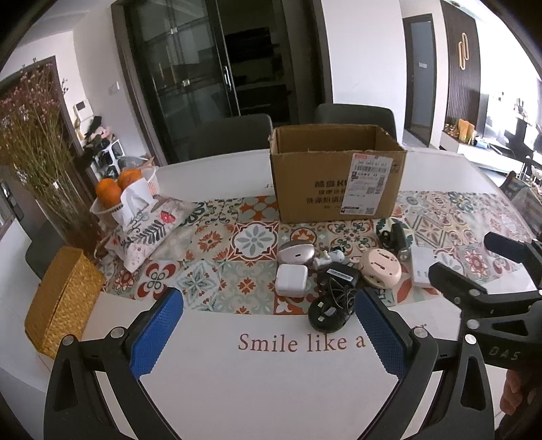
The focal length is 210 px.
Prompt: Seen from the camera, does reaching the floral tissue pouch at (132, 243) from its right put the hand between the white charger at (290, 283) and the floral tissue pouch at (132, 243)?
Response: Yes.

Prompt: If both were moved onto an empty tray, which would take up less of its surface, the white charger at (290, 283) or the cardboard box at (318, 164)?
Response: The white charger.

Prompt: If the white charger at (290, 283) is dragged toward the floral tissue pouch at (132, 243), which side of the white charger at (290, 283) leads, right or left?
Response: Left.

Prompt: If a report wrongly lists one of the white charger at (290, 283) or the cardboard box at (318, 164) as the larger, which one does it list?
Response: The white charger.

